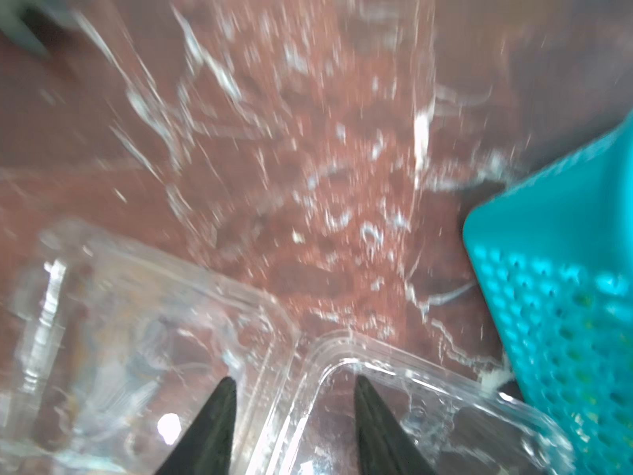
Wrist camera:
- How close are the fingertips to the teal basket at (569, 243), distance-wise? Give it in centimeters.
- 11.8cm
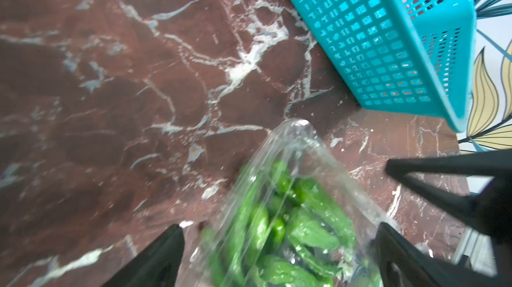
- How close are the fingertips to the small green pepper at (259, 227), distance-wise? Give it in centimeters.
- 5.5cm
